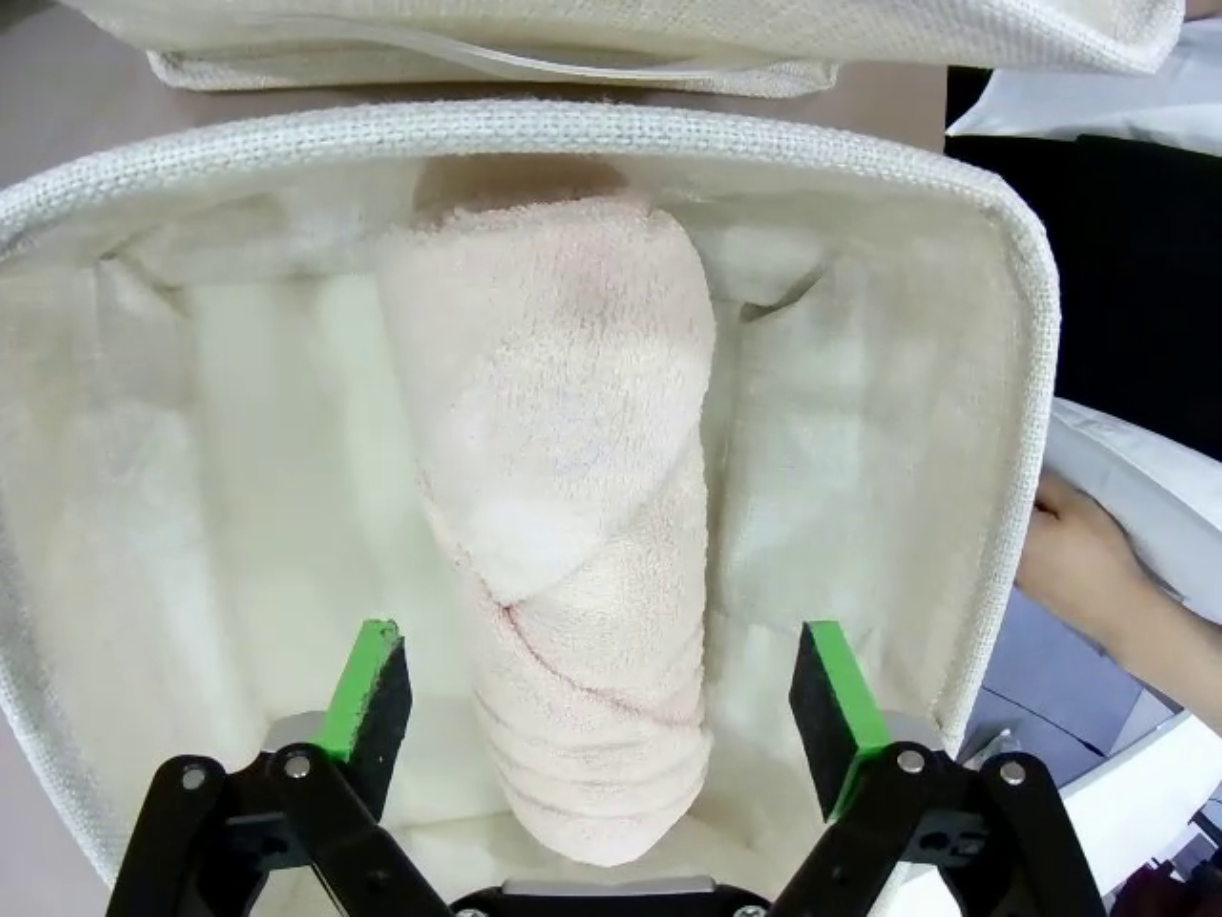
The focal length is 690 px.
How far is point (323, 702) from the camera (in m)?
0.237
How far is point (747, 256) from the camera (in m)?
0.195
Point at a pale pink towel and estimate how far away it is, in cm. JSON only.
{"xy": [548, 325], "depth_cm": 13.4}
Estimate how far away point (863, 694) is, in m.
0.117
